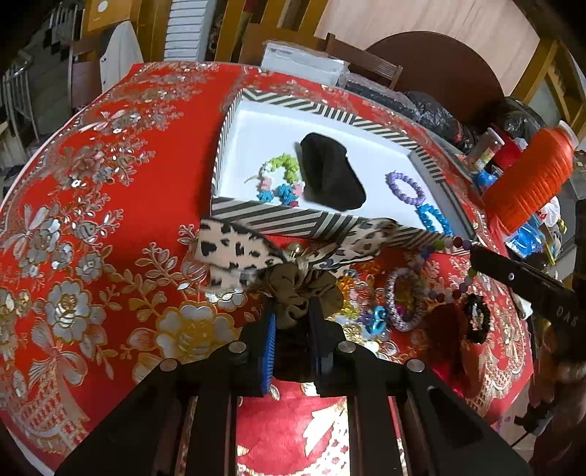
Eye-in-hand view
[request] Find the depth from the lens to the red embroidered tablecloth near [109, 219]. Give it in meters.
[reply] It's 0.142 m away.
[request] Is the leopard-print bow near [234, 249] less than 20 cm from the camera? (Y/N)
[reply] Y
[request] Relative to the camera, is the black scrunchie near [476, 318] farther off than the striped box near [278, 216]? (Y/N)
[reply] Y
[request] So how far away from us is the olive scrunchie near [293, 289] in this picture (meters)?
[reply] That's 0.128 m.
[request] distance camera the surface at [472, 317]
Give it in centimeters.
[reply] The camera is 20.3 cm from the surface at [472, 317].
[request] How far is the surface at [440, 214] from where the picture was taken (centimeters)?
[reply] It's roughly 27.7 cm from the lens.
